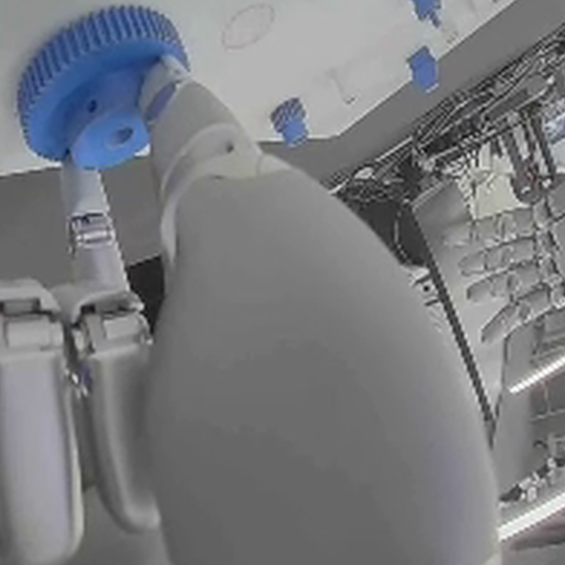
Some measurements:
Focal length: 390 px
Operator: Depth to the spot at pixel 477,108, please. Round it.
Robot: Depth: 0.64 m.
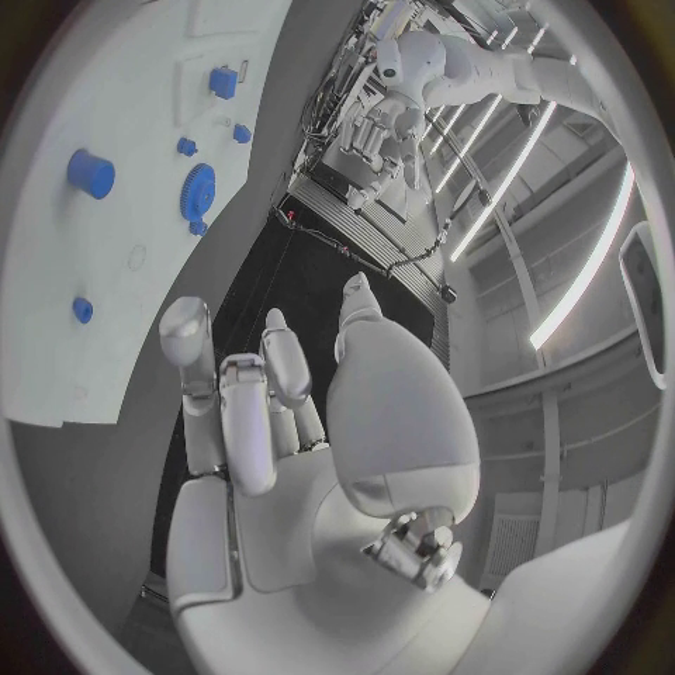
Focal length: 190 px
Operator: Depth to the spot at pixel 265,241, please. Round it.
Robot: Depth: 0.90 m.
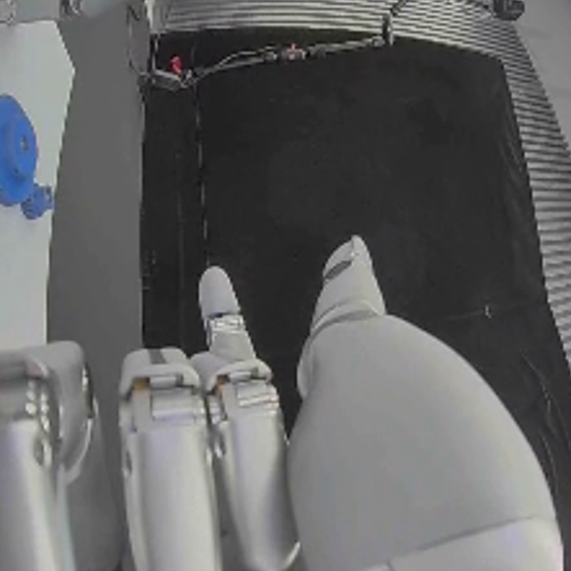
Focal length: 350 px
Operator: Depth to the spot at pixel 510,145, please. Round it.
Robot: Depth: 1.14 m.
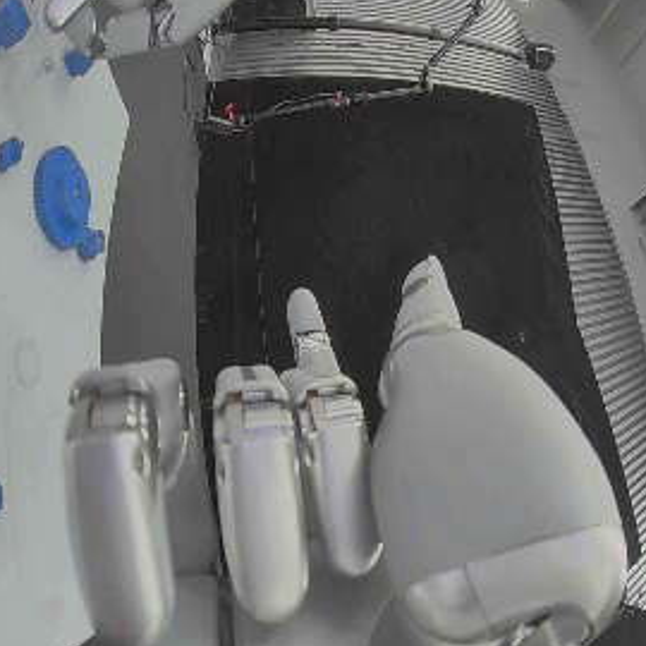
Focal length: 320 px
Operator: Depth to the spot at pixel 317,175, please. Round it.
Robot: Depth: 0.97 m.
